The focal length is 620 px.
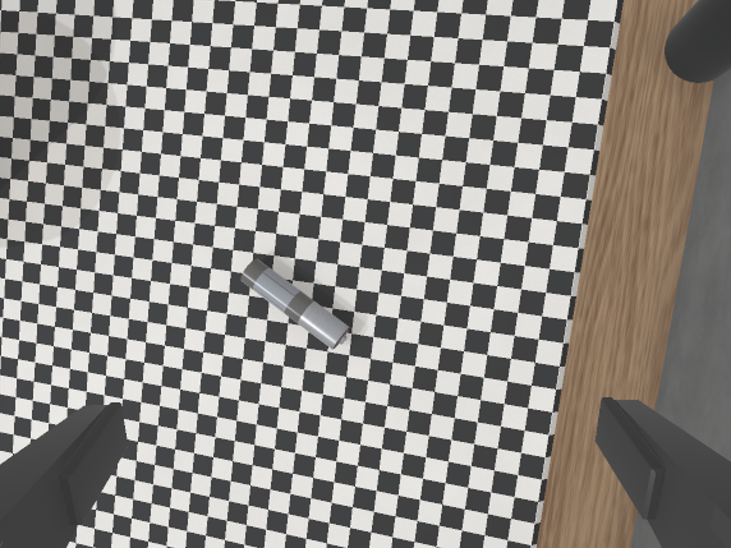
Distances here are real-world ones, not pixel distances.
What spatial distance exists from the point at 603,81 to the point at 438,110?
2.19 inches

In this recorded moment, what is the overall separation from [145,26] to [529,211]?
163mm

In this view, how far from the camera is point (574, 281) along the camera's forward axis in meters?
0.216

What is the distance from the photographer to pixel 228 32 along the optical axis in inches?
9.21

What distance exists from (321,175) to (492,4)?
0.084 metres

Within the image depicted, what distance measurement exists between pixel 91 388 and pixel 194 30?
151 mm

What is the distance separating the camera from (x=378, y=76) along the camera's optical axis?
22.4 centimetres

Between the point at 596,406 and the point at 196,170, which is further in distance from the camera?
the point at 596,406

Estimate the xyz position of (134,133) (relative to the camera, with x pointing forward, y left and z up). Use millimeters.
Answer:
(244, 91, 56)

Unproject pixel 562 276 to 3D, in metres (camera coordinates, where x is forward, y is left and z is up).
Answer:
(0.216, -0.069, -0.001)

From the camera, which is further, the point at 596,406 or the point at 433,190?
the point at 596,406

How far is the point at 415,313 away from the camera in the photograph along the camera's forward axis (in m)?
0.228

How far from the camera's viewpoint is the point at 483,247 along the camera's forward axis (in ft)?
0.725

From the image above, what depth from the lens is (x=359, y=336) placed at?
23.2 cm

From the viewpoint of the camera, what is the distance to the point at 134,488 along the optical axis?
0.256 metres

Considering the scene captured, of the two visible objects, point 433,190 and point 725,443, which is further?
point 725,443

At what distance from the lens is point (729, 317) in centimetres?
65.3
